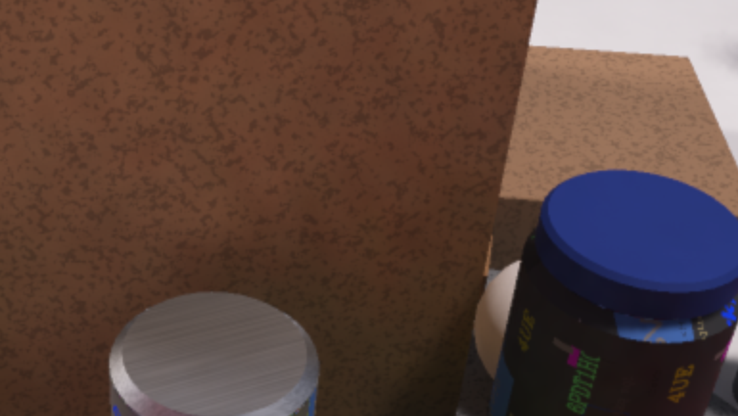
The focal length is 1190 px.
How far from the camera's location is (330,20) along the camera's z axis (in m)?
0.37

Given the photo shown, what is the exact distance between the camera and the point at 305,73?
0.38m

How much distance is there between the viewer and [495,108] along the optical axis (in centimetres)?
39.9

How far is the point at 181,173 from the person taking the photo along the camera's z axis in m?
0.39

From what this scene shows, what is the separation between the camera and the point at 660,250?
0.39 m
